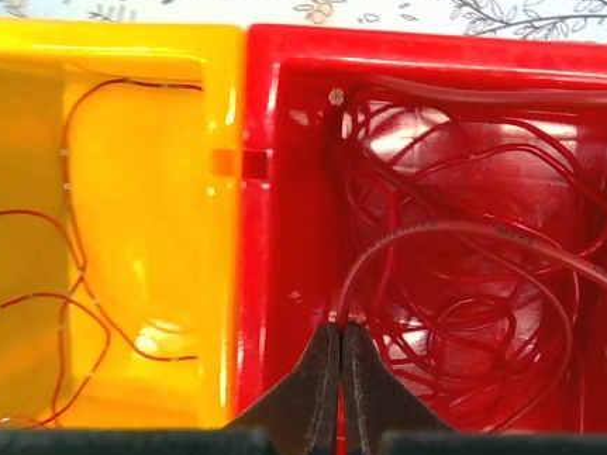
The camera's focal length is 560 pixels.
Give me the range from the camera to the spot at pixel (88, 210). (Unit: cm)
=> 24.8
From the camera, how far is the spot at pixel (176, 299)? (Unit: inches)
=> 9.6
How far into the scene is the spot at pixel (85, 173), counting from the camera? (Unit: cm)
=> 24.6
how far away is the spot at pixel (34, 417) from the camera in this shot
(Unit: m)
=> 0.243
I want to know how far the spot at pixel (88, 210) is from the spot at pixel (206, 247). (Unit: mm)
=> 115
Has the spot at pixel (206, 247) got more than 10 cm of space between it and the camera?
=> yep
